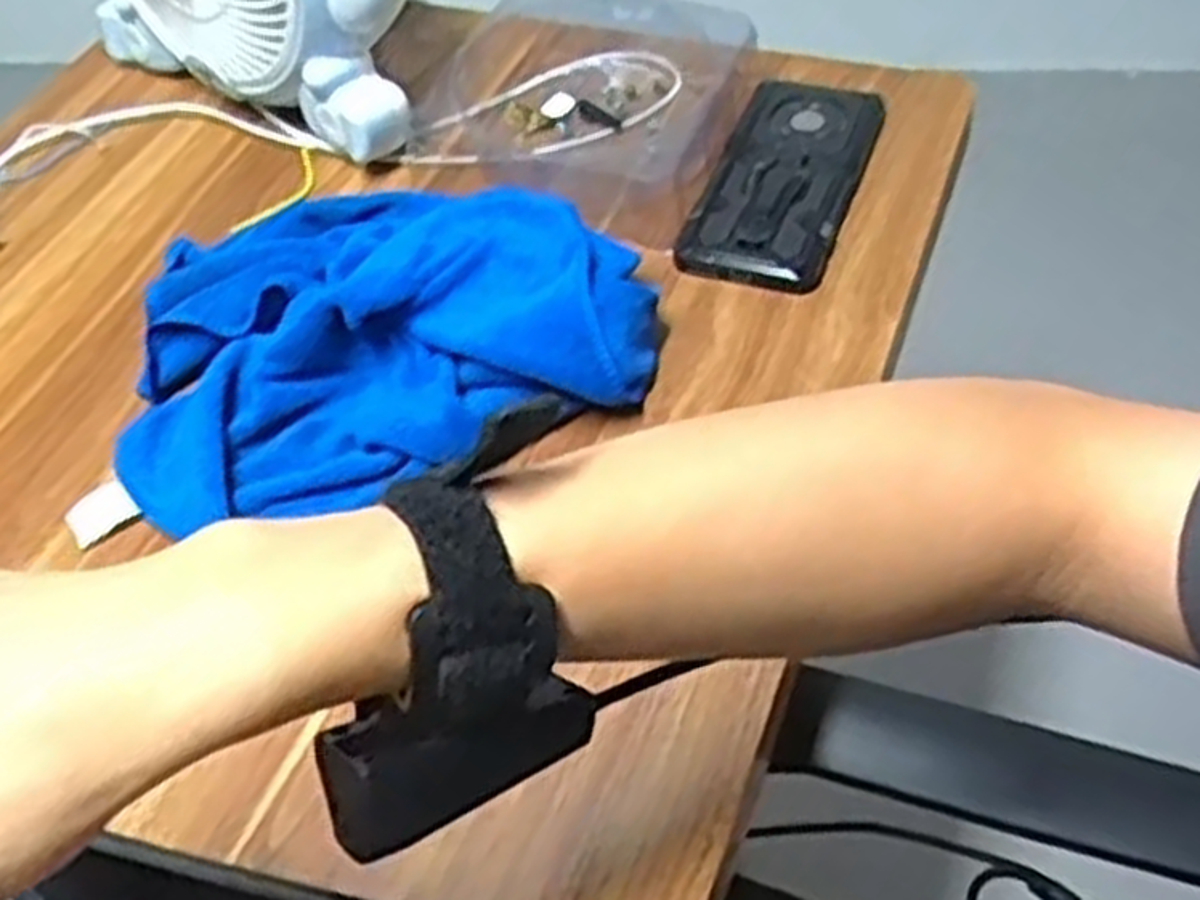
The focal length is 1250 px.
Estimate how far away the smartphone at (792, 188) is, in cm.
72.2
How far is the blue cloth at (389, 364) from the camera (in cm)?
62.6
